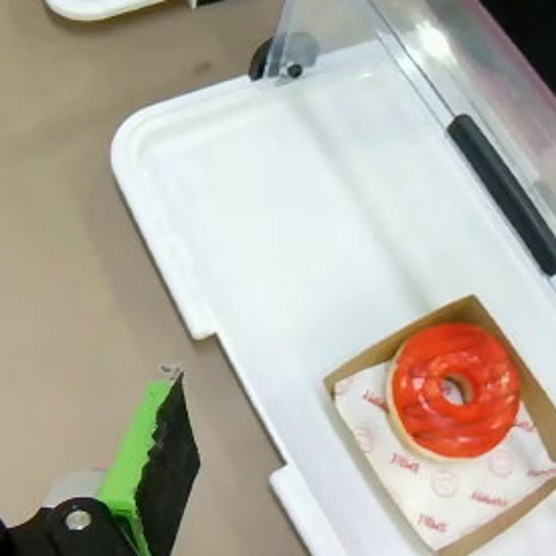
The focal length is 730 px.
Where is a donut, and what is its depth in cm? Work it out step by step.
Location: (451, 354)
Endpoints: (453, 324), (453, 457)
Apparent size = 457 - 324 = 133 px
Real size: about 8.9 cm
Distance = focal length * real size / apparent size = 730 * 8.9 / 133 = 48.8 cm
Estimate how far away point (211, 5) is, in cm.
63.0
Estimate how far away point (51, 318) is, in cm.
46.0
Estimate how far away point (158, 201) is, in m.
0.513
